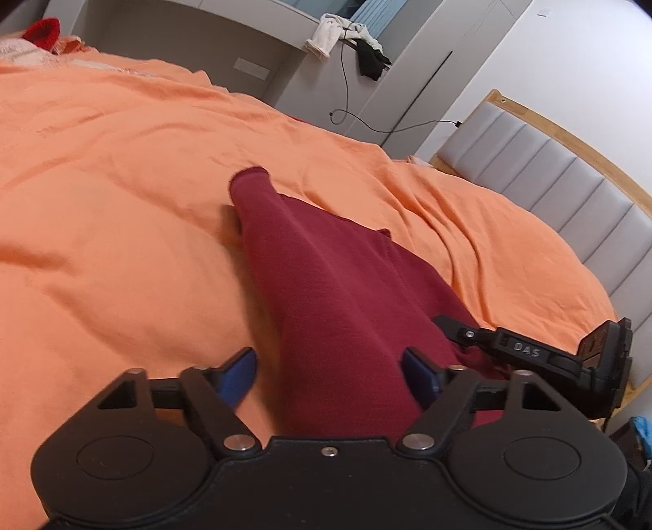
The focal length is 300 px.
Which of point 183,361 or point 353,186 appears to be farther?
point 353,186

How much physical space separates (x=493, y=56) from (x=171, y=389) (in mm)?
2226

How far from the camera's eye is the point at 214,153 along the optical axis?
273 millimetres

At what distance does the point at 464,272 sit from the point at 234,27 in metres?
1.98

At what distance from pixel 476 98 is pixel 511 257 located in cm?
154.8

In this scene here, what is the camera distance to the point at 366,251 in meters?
0.22

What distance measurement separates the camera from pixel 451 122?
1.64 metres

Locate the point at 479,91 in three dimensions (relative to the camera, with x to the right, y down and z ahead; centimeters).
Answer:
(90.7, -115.6, 144.6)

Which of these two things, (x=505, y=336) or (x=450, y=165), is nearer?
(x=505, y=336)

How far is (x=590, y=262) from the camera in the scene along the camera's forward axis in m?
0.73

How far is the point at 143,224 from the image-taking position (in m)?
0.17

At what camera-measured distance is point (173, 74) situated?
67.8 cm

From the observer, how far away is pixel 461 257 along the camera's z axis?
16.34 inches

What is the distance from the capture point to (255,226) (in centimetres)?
18.2

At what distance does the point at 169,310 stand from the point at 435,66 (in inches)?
76.95

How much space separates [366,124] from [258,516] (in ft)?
6.12

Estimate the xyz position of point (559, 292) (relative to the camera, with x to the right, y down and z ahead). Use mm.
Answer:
(439, 23, 468)

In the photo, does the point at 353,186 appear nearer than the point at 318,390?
No

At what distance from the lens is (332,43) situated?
1180mm

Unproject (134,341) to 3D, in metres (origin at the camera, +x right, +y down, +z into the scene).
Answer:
(-0.091, 0.028, 0.118)

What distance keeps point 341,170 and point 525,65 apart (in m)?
1.71

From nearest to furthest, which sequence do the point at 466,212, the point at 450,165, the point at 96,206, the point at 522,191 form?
1. the point at 96,206
2. the point at 466,212
3. the point at 522,191
4. the point at 450,165

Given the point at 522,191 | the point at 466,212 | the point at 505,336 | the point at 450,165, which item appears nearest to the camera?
the point at 505,336
